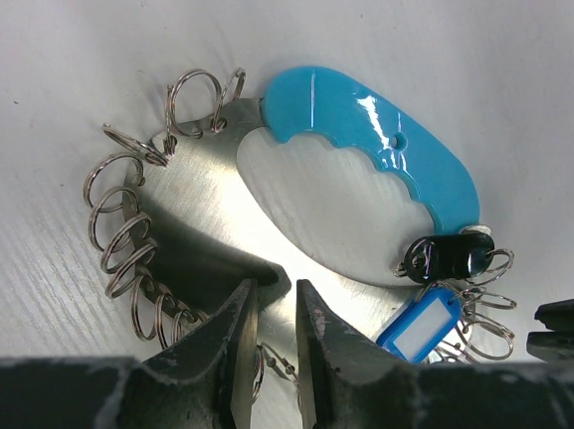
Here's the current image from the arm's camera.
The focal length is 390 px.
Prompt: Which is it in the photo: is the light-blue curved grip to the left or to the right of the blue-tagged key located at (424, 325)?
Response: Left.

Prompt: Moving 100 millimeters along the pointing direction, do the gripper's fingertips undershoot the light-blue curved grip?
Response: No.

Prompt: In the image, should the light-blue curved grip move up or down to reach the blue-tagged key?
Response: Down.

